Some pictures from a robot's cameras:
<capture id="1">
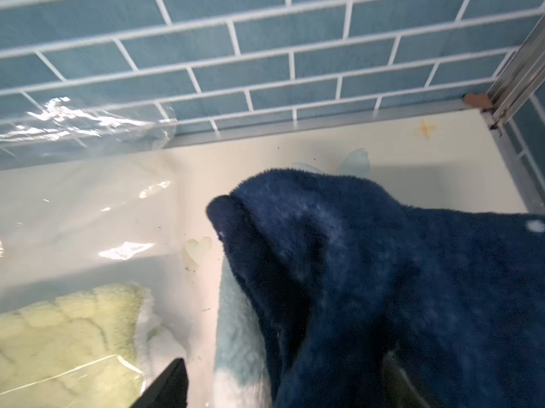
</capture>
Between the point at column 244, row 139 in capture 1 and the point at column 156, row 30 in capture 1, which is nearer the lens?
the point at column 156, row 30 in capture 1
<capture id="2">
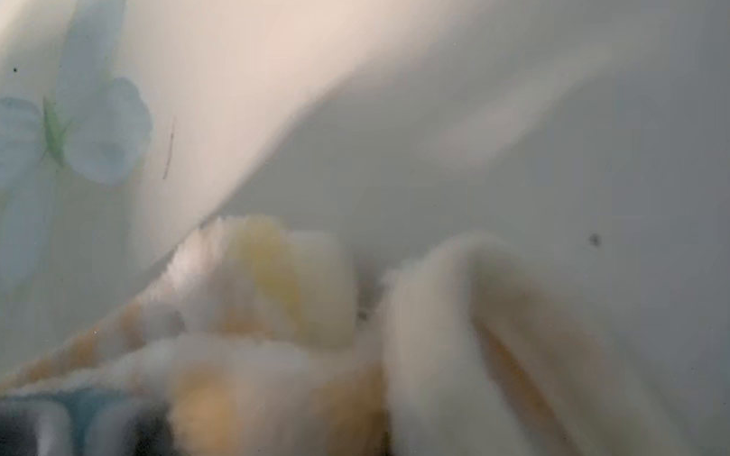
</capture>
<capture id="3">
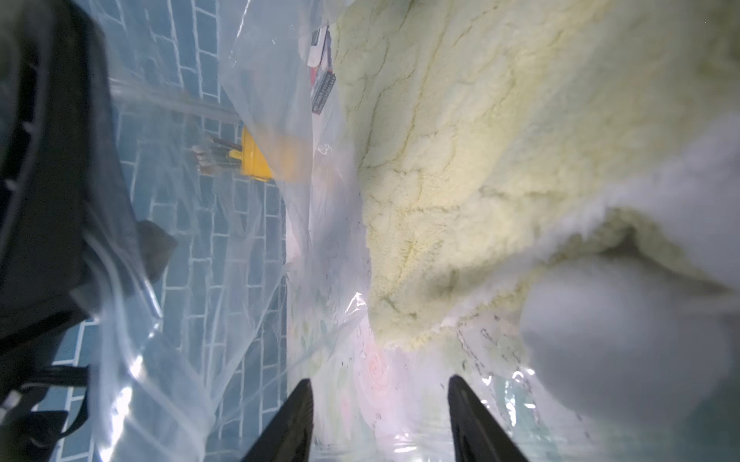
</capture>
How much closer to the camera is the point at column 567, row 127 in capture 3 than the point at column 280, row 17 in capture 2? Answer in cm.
2.9 centimeters
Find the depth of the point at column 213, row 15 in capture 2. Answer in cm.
15.0 centimeters
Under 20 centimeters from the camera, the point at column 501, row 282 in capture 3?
yes
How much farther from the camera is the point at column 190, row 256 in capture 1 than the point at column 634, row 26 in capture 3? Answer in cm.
22.1 centimeters
